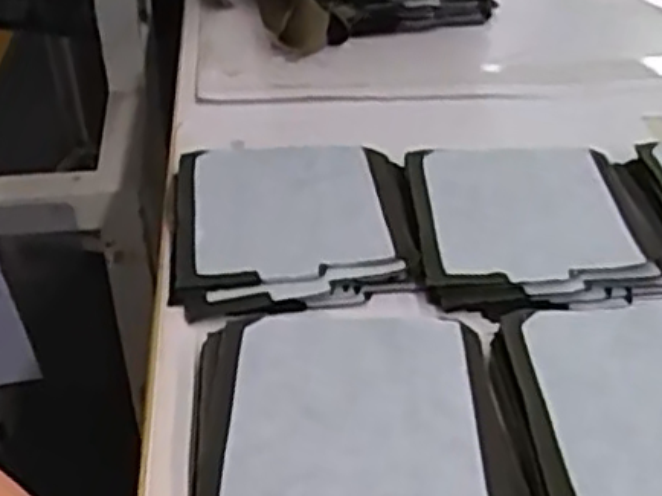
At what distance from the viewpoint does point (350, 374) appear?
42.9 centimetres

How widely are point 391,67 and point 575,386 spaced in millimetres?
362

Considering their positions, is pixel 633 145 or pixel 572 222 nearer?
pixel 572 222

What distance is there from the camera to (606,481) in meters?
0.372

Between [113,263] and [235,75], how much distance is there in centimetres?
21.6

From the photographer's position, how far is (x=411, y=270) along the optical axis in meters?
0.491

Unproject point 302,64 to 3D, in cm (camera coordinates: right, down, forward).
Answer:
(-2.1, -13.7, 68.4)

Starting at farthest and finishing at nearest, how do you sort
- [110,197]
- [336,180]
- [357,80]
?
[110,197]
[357,80]
[336,180]

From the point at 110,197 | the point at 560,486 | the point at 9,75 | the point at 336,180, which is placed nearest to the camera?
the point at 560,486

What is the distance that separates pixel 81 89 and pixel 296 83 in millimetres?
927

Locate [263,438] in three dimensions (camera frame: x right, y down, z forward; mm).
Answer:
(-29, 82, 391)

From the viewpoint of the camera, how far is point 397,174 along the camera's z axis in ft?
1.884

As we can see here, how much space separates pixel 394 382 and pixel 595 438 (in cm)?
9.3

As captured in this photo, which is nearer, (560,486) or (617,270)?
(560,486)

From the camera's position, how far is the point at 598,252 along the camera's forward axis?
1.600ft

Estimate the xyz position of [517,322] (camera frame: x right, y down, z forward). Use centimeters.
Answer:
(9.3, 3.7, 45.2)

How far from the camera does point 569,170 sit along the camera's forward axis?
560 millimetres

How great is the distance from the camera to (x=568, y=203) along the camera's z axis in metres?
0.526

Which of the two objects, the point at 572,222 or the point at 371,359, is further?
the point at 572,222

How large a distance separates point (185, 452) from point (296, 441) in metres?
0.049

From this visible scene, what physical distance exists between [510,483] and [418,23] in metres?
0.466

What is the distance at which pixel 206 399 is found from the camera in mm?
420

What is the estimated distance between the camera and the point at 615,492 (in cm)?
36.7
